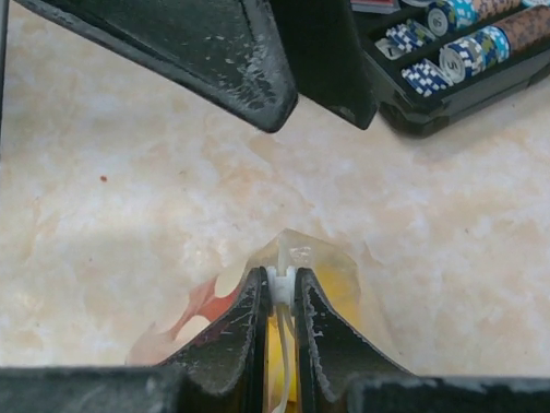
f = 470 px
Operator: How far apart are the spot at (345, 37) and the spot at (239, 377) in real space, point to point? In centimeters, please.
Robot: Around 15.6 cm
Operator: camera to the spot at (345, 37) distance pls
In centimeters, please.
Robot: Around 19.0 cm
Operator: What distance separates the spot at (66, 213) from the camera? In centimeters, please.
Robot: Around 41.7 cm
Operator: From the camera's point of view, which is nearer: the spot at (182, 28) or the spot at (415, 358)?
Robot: The spot at (182, 28)
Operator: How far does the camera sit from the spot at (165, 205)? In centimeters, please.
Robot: Around 42.1 cm
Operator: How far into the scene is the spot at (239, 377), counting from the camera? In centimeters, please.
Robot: Around 7.0 cm
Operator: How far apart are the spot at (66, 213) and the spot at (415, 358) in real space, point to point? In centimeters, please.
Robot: Around 31.5 cm
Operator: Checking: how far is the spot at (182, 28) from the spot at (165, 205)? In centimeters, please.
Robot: Around 31.5 cm
